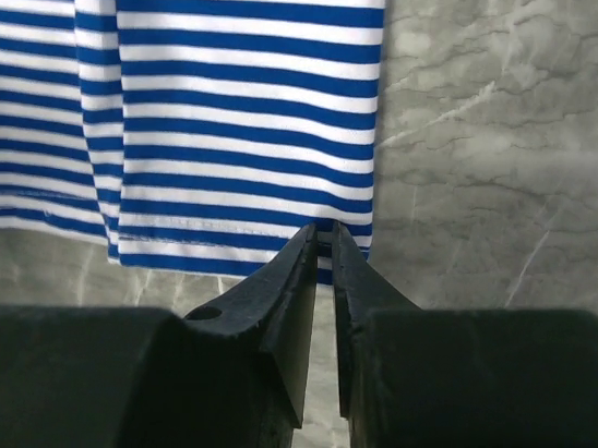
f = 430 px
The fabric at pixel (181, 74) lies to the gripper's left.
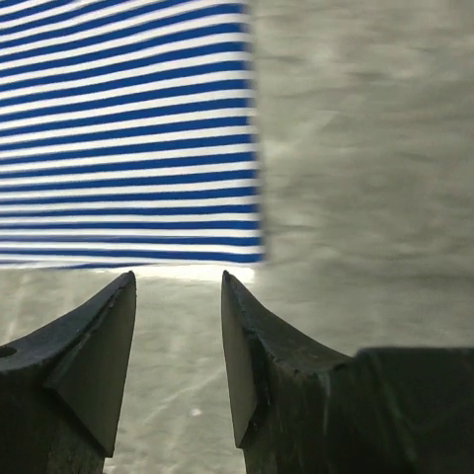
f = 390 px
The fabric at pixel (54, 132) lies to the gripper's left.
